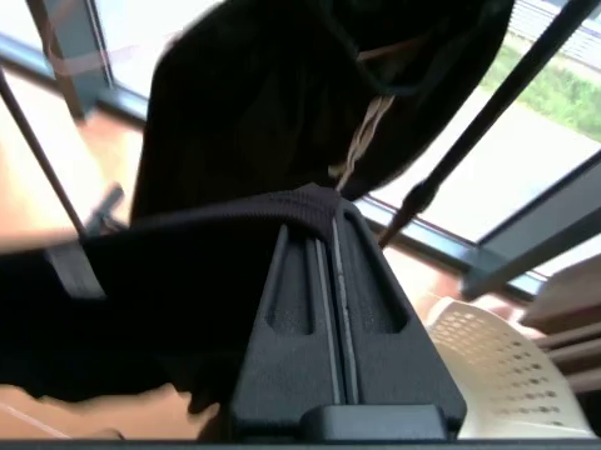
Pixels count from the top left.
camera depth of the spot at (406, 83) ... 38.5 cm.
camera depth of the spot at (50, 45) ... 110.9 cm.
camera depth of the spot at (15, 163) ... 120.0 cm.
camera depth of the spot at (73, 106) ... 128.7 cm.
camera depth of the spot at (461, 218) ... 131.4 cm.
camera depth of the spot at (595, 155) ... 94.2 cm.
